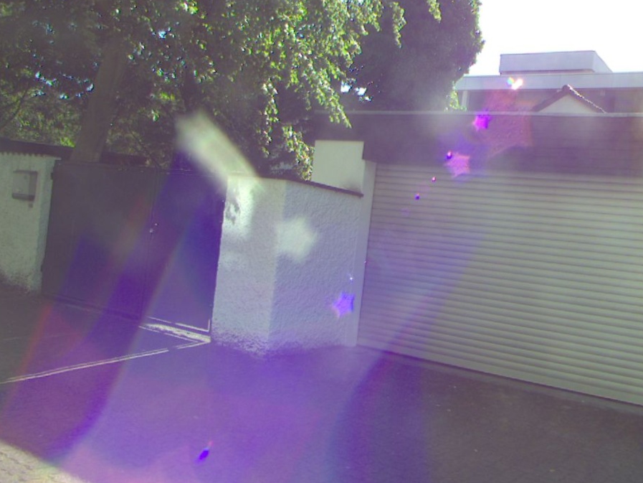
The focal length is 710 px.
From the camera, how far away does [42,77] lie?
54.0ft

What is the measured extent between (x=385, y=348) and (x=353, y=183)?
197 cm

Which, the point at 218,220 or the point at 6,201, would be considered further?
the point at 6,201

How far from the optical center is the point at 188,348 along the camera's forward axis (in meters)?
7.64

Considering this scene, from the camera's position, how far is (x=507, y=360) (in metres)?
7.65

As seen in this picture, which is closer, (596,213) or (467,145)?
(596,213)

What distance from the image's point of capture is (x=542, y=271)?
7.50 meters

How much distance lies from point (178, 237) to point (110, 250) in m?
1.23

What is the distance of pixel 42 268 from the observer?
32.4ft

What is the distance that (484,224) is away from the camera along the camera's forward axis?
7.93m

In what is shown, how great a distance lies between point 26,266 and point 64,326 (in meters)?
2.08

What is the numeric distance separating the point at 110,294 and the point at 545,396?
17.5 ft

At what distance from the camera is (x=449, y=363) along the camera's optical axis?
8.04 meters

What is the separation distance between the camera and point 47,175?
9.82 m

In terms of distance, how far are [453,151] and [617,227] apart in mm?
1934

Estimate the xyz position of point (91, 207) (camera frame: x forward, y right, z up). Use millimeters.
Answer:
(9292, -2916, 416)

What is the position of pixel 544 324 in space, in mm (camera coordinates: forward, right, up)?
(7455, 2409, -853)

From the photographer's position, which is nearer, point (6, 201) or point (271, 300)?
point (271, 300)

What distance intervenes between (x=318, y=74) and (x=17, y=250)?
482 cm

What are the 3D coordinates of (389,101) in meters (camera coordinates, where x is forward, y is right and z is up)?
(18.19, 1.79, 3.47)

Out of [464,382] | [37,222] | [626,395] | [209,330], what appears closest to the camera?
[626,395]

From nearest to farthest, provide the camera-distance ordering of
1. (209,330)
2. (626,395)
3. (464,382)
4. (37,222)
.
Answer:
(626,395)
(464,382)
(209,330)
(37,222)

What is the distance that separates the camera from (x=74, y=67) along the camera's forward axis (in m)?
12.7
